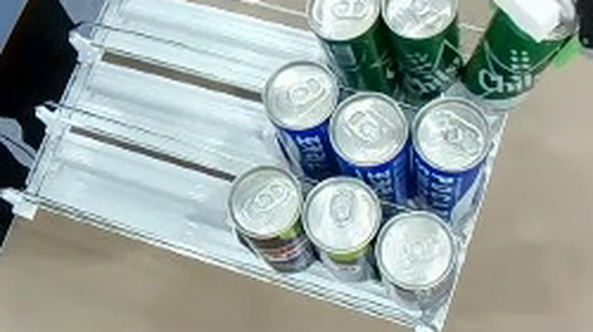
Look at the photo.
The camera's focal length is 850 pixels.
The real-world width of the dark blue can at pixel column 371, row 136 is close to 0.049 meters.
The distance between the lens and the green can at pixel column 418, row 5 is 0.565 meters.
Looking through the camera, the dark blue can at pixel column 371, row 136 is about 0.549 meters away.
